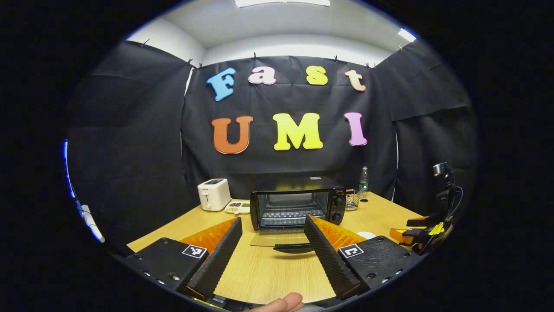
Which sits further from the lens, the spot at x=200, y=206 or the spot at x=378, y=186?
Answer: The spot at x=378, y=186
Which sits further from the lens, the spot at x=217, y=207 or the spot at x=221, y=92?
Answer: The spot at x=221, y=92
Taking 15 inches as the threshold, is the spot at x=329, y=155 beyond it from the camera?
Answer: Yes
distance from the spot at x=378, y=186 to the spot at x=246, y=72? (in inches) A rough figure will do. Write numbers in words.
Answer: Fifty-eight inches
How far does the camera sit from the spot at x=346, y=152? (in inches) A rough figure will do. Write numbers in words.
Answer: Thirty-four inches
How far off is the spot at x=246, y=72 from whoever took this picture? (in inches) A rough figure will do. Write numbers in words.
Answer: Thirty-six inches
